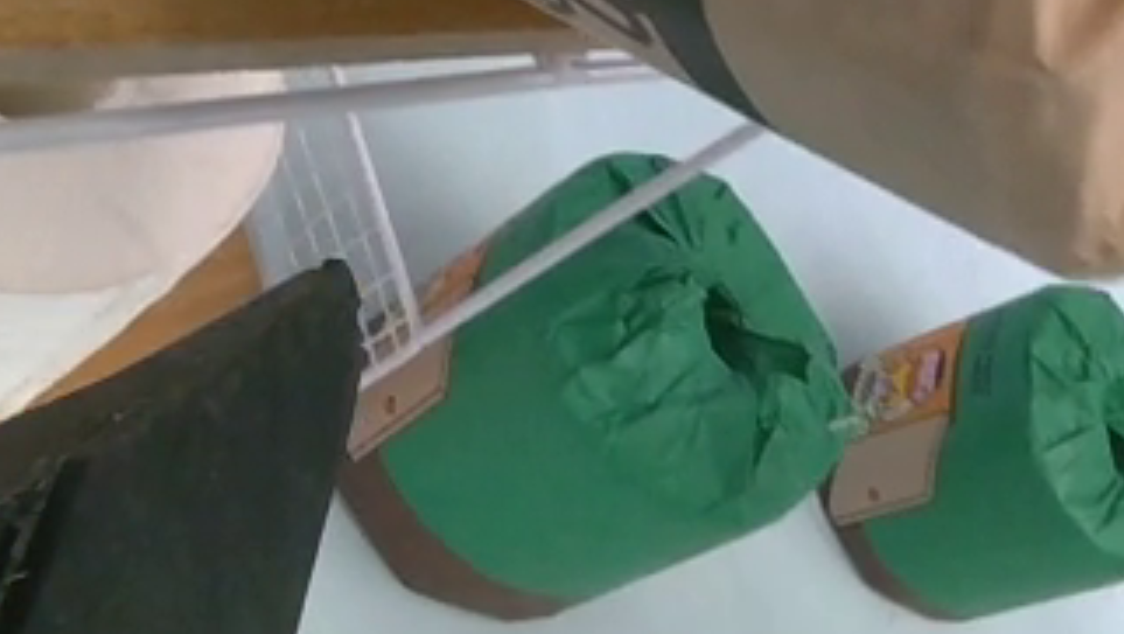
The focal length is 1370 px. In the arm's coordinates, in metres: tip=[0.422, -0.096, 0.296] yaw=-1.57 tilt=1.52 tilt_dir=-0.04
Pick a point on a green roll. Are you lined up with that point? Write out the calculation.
Green roll: at (593, 408)
Where the gripper would land if lowered vertically: (747, 299)
Gap right in the picture: about 0.093 m (as if seen from straight overhead; perspective puts the point's pixel left of the landing spot)
Gap up in the picture: about 0.074 m (as if seen from straight overhead; perspective puts the point's pixel below the landing spot)
Picture right, in the arm's axes = (cos(yaw), sin(yaw)) = (cos(-1.57), sin(-1.57)) = (0.001, -1.000)
Picture up, in the arm's axes = (-sin(yaw), cos(yaw)) = (1.000, 0.001)
Move = gap right * picture right + gap up * picture up = 0.093 * (0.001, -1.000) + 0.074 * (1.000, 0.001) = (0.074, -0.093) m
Target = tip + move = (0.422, -0.096) + (0.074, -0.093) = (0.496, -0.189) m
Distance to move = sqrt(0.074^2 + (-0.093)^2) = 0.119 m
Lined up (within 0.02 m)? 0.119 >= 0.02, so no
